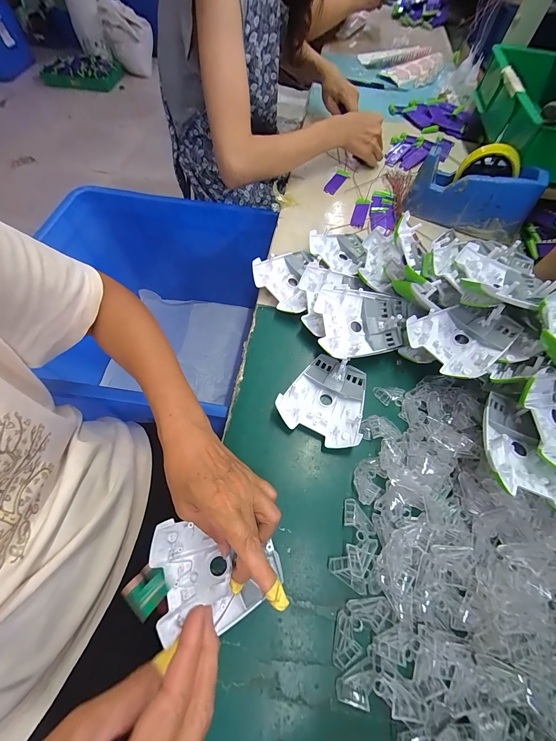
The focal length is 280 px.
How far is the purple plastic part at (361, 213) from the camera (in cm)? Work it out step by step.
Endpoints: (364, 198), (355, 228)
True span ≈ 5.9 cm
Span in the image = sqrt((364 - 355)^2 + (228 - 198)^2) = 31 px
Depth = focal length * true span / span in the image = 280 * 5.9 / 31 = 53.3 cm
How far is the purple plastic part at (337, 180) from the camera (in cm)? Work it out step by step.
Endpoints: (345, 171), (326, 194)
True span ≈ 6.1 cm
Span in the image = sqrt((345 - 326)^2 + (194 - 171)^2) = 30 px
Depth = focal length * true span / span in the image = 280 * 6.1 / 30 = 56.9 cm
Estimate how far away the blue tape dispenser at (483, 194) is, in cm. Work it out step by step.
Endpoints: (412, 183), (533, 208)
True span ≈ 21.5 cm
Span in the image = sqrt((533 - 412)^2 + (208 - 183)^2) = 124 px
Depth = focal length * true span / span in the image = 280 * 21.5 / 124 = 48.5 cm
